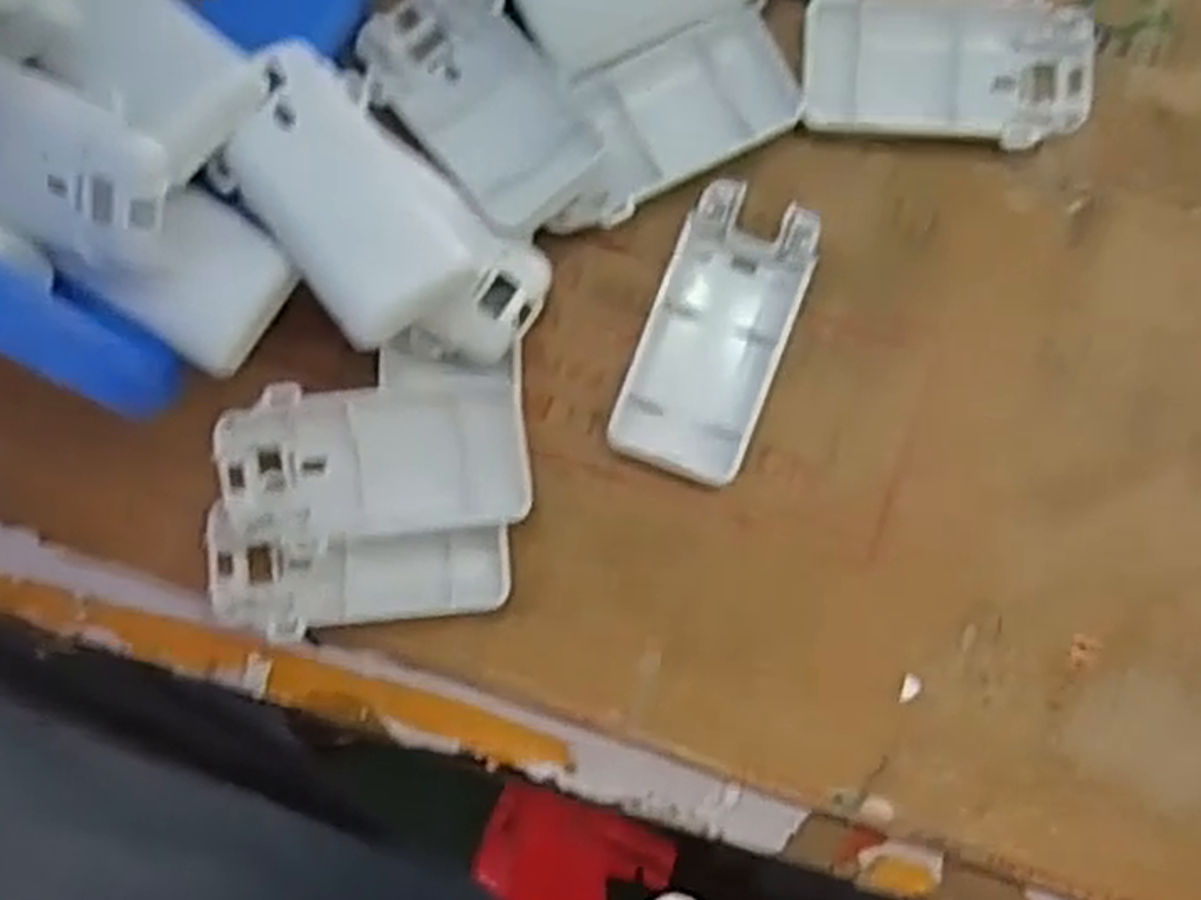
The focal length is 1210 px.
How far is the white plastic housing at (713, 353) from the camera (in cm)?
41.4
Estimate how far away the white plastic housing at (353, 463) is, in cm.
39.4
